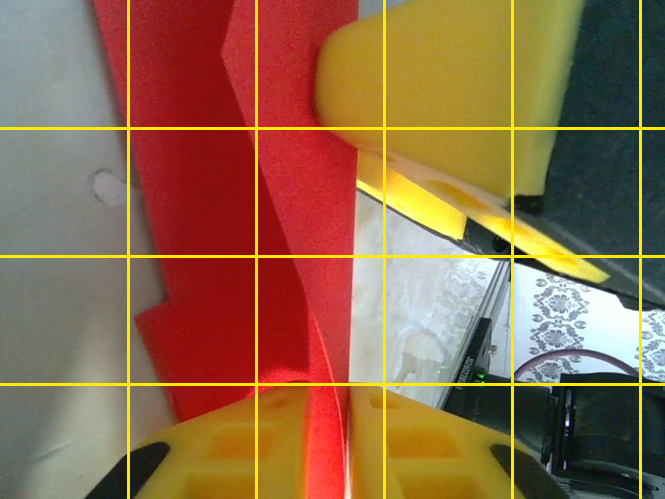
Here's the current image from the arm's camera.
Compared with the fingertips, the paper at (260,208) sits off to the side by 1.3 cm left.
